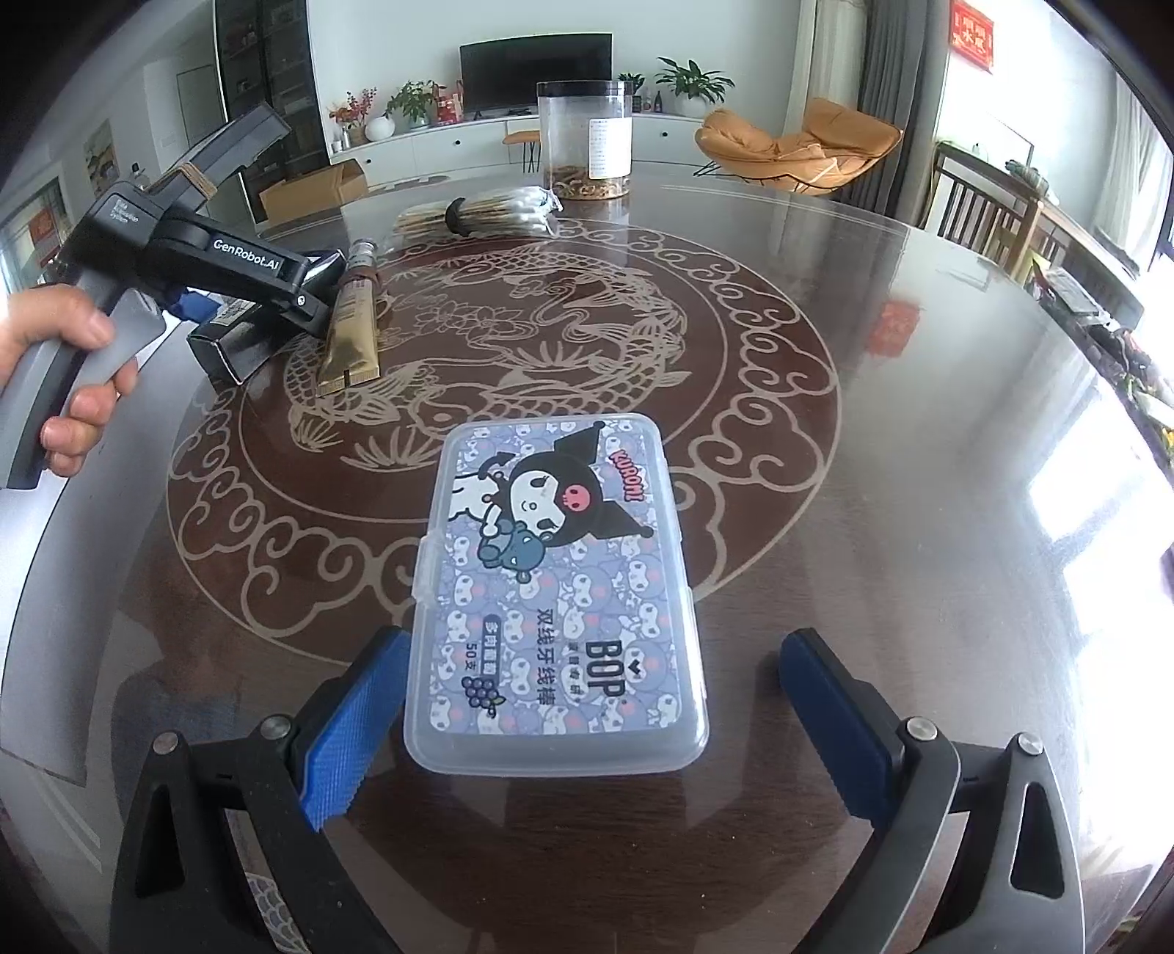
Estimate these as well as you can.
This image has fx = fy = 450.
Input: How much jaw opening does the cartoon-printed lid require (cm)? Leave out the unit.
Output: 5.9
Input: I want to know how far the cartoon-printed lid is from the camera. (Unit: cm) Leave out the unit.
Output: 9.2
